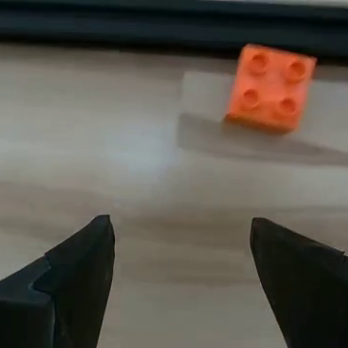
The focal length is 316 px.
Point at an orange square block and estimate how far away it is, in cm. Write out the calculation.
Position in the image: (270, 88)
Opposite edges: (234, 79), (306, 98)
Size in pixels = sqrt((306 - 234)**2 + (98 - 79)**2) = 74 px
Real size ~ 3.3 cm
Distance = focal length * real size / size in pixels = 316 * 3.3 / 74 = 14.1 cm
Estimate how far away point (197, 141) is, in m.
0.165
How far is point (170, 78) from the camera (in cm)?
16.6
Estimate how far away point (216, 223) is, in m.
0.164
